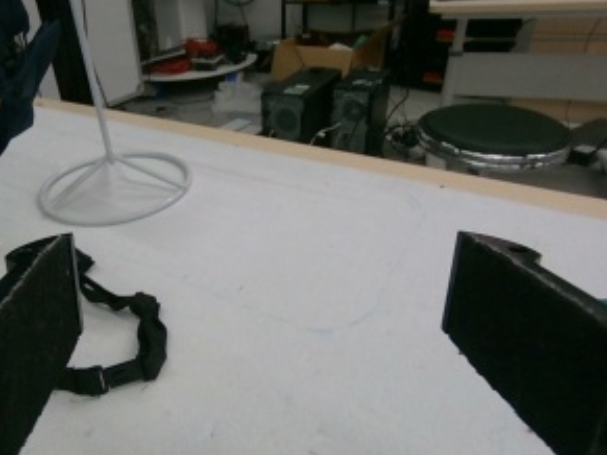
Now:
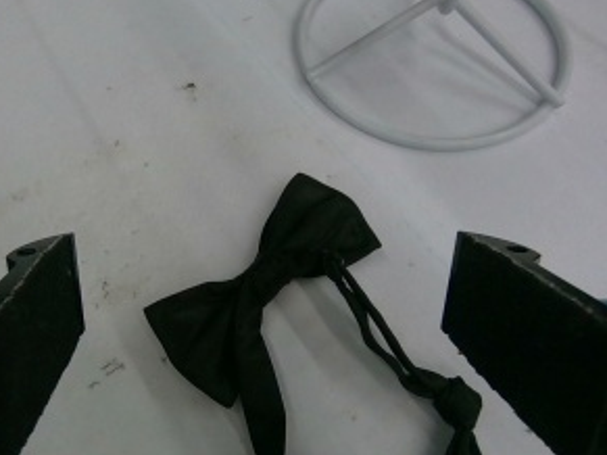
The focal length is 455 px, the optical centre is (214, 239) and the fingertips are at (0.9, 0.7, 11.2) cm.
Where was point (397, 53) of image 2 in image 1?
[100, 192]
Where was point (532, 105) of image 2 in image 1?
[175, 191]
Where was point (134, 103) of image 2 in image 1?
out of view
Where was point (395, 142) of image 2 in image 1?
[104, 225]
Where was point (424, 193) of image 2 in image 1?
[126, 240]
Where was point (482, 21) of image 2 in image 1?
[140, 167]
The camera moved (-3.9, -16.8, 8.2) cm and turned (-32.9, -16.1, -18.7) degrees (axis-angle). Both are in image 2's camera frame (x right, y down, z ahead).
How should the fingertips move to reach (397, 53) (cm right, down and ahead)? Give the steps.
In image 1: (100, 192)
Lens distortion: small
Corrected for the turn = (100, 192) rotated by (32.9, 16.1, 18.7) degrees = (296, -141)
Parallax in y = -141 - 53 = -194 px
Pixels from centre = -141 - 239 = -380 px
Depth = (focal length * move down - pixels from centre * move ahead) / parallax = (455 * (-16.8) - (-380) * 8.2) / (-194) = (-7644 - (-3116)) / (-194) = -4528 / (-194) = 23.3 cm
Right of the camera = (x - centre x) * depth / focal length = (397 - 214) * 23.3 / 455 = 9.4 cm
Down from the camera = (y - centre y) * depth / focal length = (53 - 239) * 23.3 / 455 = -9.5 cm
Offset = (right, down, depth) - fingertips = (9.4, -9.5, 23.3) - (0.9, 0.7, 11.2) = (8.5, -10.2, 12.1) cm
Between the fingers? no
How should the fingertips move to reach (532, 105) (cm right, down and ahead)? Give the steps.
In image 1: (175, 191)
Lens distortion: small
Corrected for the turn = (175, 191) rotated by (32.9, 16.1, 18.7) degrees = (389, -120)
Parallax in y = -120 - 105 = -225 px
Pixels from centre = -120 - 239 = -359 px
Depth = (focal length * move down - pixels from centre * move ahead) / parallax = (455 * (-16.8) - (-359) * 8.2) / (-225) = (-7644 - (-2943.8)) / (-225) = -4700.2 / (-225) = 20.9 cm
Right of the camera: about 14.8 cm
Down from the camera: about -6.2 cm
Offset = (right, down, depth) - fingertips = (14.8, -6.2, 20.9) - (0.9, 0.7, 11.2) = (13.9, -6.9, 9.7) cm
Between the fingers? no
